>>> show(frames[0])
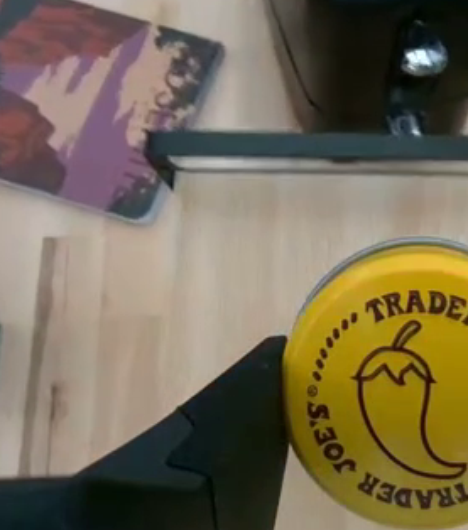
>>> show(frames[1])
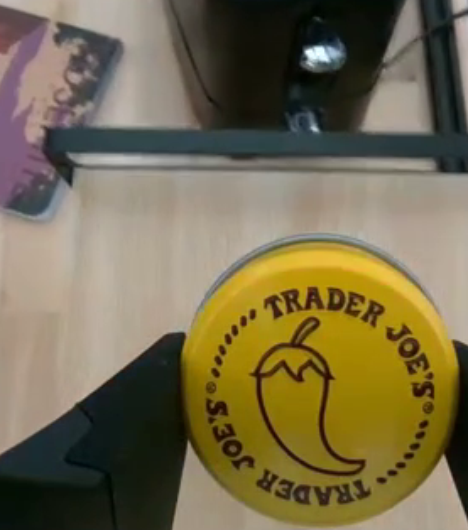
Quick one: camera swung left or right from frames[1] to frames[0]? left
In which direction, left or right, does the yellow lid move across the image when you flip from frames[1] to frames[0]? right
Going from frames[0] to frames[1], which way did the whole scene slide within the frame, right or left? left
